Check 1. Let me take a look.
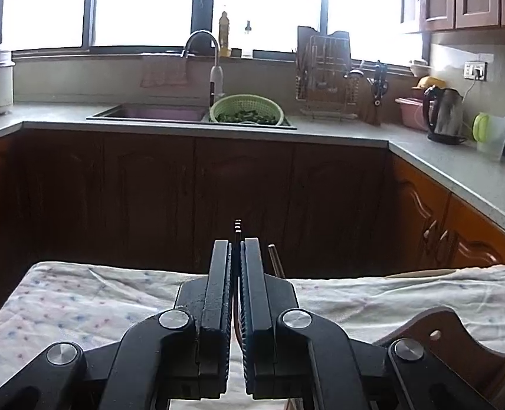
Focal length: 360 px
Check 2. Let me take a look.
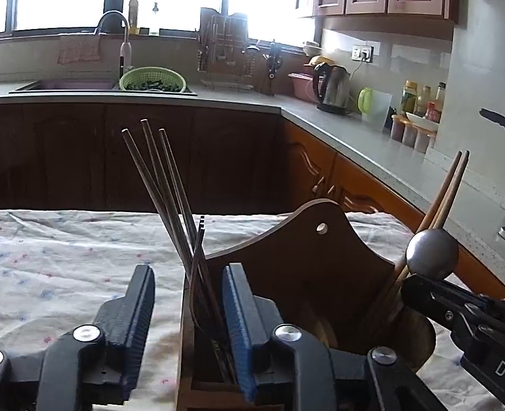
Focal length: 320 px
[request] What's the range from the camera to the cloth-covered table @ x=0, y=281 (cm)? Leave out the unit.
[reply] 27.8
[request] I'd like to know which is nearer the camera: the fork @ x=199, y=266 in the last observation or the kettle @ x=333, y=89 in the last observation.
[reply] fork
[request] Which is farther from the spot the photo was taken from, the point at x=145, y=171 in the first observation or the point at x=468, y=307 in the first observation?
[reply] point at x=145, y=171 in the first observation
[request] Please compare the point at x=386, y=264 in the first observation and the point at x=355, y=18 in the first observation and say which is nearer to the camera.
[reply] point at x=386, y=264 in the first observation
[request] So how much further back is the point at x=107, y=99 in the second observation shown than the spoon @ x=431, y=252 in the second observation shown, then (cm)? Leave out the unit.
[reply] 91.8
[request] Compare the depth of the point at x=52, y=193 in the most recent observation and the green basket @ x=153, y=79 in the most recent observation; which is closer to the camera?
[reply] point at x=52, y=193 in the most recent observation
